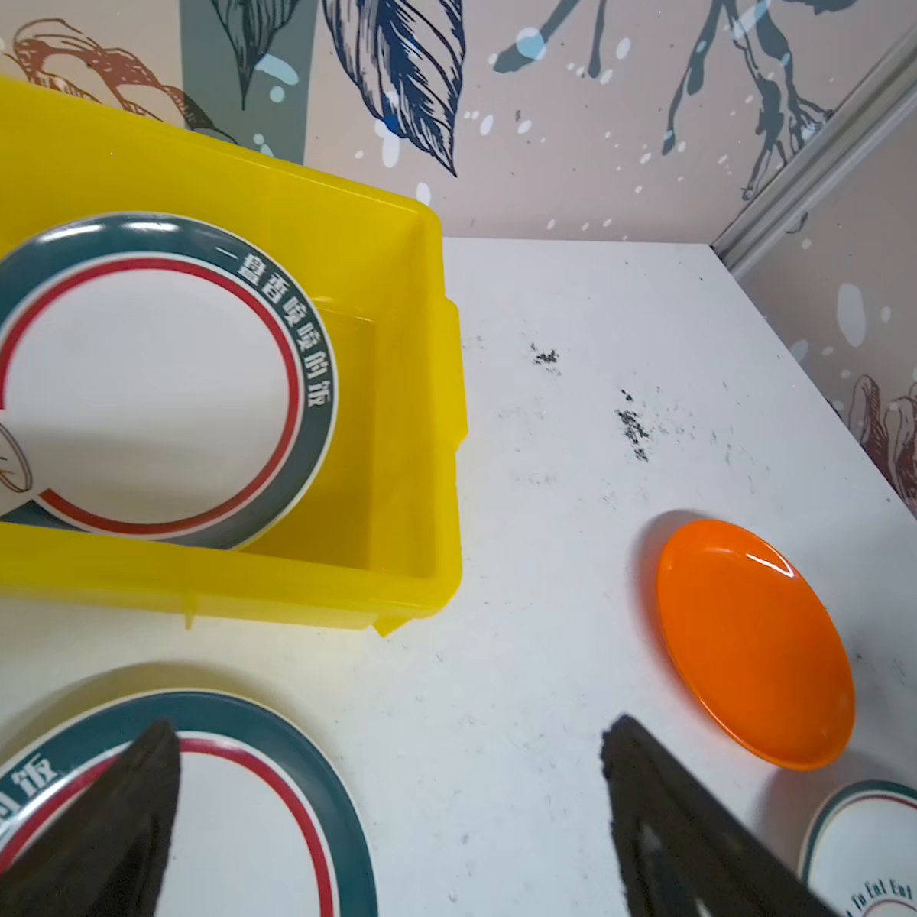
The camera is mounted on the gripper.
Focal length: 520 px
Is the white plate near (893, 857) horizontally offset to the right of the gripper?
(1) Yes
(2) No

(1)

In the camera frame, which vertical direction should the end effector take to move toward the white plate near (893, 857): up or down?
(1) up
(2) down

(2)

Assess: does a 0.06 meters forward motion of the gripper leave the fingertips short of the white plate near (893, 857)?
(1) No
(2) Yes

(2)

